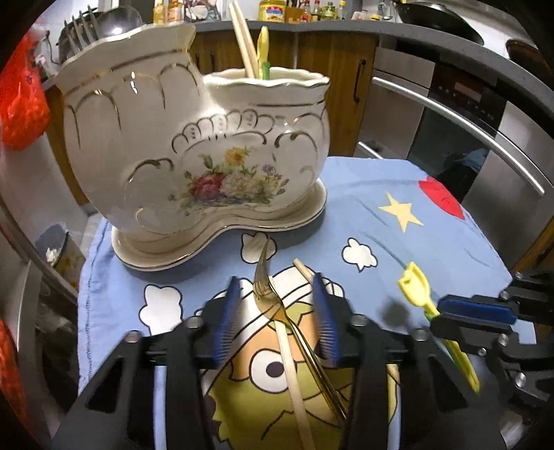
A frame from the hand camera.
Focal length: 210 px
Depth to pixel x=422, y=269, please.
Answer: 15.5 cm
Point to a wooden chopstick.
Answer: x=289, y=367
Locate a yellow utensil and estimate the distance from the camera (cm).
Answer: x=262, y=52, 11.7 cm
Roughly how far is the gold fork at pixel x=273, y=294 from pixel x=173, y=205 in the actual scene?
Answer: 8.5 cm
Has the white ceramic double utensil holder at pixel x=194, y=152 got more than 5 cm of space between it and the camera?
Answer: yes
Determine whether pixel x=296, y=375 is located at a distance greater than 20 cm from the camera.
Answer: no
